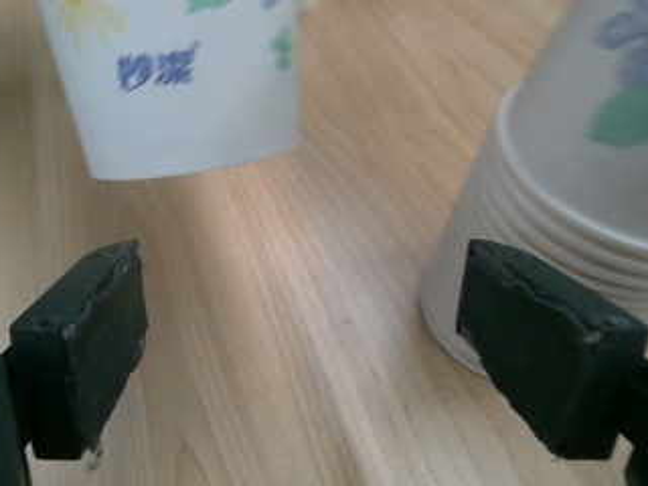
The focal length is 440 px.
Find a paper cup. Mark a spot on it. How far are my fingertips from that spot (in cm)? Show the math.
Where the fingertips would meet: at (301, 268), depth ~ 11.2 cm
Paper cup: at (179, 67), depth ~ 8.5 cm
Forward = object depth - fingertip depth = 8.5 - 11.2 = -2.7 cm
Right of the fingertips ~ -2.6 cm
Down from the fingertips ~ -4.1 cm
Distance = sqrt(forward**2 + right**2 + down**2) = sqrt((-2.7)**2 + (-2.6)**2 + (-4.1)**2) = 5.6 cm
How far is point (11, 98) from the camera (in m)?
0.300
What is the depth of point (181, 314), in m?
0.200
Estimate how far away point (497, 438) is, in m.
0.162
